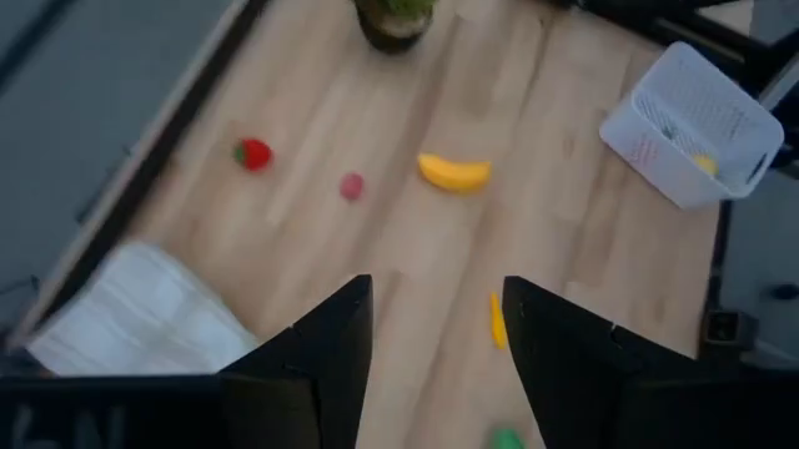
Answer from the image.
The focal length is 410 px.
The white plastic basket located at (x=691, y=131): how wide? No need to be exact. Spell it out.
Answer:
twenty-one centimetres
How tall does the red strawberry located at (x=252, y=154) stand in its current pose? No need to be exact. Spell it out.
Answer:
four centimetres
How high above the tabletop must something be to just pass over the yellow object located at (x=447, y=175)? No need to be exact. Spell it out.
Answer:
three centimetres
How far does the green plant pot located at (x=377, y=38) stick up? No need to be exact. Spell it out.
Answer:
five centimetres
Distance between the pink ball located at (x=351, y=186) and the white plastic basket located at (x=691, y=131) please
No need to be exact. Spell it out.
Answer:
fifty-two centimetres
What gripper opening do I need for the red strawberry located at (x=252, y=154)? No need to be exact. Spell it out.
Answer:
four centimetres
